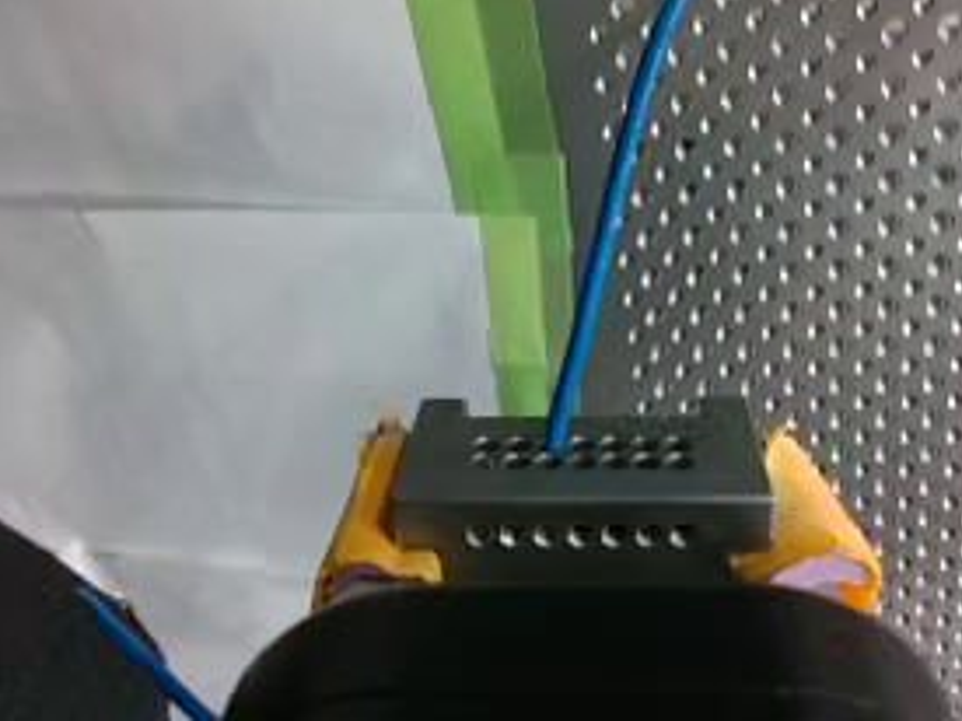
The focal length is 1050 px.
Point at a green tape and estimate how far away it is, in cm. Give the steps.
Position in the image: (470, 8)
Edge pixels: (445, 149), (555, 130)
Apparent size = √((555 − 445)² + (149 − 130)²) = 112 px
Real size ≈ 4.8 cm
Distance = focal length × real size ÷ apparent size = 1050 × 4.8 ÷ 112 = 45.0 cm
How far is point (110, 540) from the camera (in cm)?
64.0
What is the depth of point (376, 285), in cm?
49.1
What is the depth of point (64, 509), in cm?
62.6
